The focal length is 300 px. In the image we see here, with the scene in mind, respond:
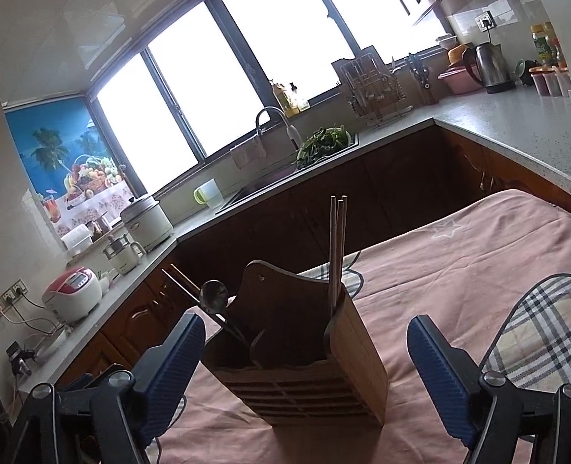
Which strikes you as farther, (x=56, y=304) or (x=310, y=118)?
(x=310, y=118)

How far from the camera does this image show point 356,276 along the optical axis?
0.499 meters

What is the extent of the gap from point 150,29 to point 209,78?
0.686m

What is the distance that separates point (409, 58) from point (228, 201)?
4.256 feet

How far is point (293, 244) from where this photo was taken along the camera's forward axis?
1473mm

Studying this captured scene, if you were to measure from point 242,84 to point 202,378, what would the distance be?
192.5 centimetres

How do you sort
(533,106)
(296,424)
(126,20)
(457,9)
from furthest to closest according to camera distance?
1. (126,20)
2. (457,9)
3. (533,106)
4. (296,424)

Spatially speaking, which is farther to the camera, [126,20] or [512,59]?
[126,20]

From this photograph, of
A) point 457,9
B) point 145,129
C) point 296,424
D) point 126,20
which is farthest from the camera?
point 145,129

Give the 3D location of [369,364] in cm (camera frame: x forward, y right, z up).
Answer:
(25.6, 7.7, -12.4)

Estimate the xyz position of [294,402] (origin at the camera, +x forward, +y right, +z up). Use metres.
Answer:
(0.262, 0.006, -0.165)

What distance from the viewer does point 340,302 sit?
246 millimetres

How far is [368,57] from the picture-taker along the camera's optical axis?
4.536 feet

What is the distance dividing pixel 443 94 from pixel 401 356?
154.6cm

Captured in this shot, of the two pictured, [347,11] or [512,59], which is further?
[347,11]

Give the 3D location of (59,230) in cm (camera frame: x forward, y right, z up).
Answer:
(157.1, -147.1, 1.3)

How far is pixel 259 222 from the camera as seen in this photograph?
1452 millimetres

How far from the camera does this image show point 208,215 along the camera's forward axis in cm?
168.7

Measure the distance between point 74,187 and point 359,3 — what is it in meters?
2.291

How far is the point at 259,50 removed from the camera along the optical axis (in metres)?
1.780

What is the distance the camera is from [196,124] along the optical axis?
82.59 inches

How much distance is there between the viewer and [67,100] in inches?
72.58

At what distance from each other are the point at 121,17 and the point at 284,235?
1.824m
